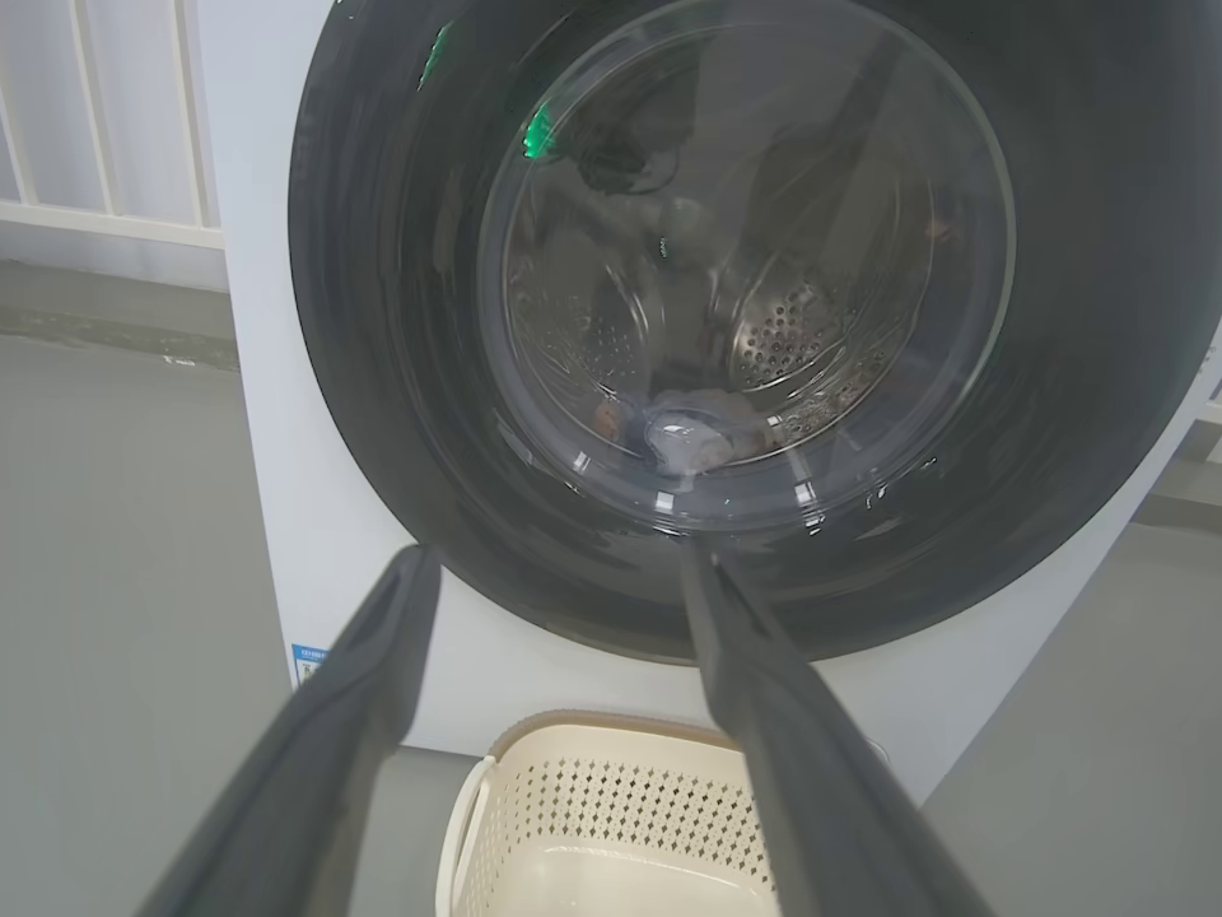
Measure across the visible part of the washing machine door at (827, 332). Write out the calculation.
Physical size ≈ 50.2 cm
Edge pixels: (302, 332), (1212, 332)
Apparent size = 1212 − 302 = 910 px
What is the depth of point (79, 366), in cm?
110.9
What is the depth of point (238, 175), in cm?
36.9
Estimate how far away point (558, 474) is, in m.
0.44
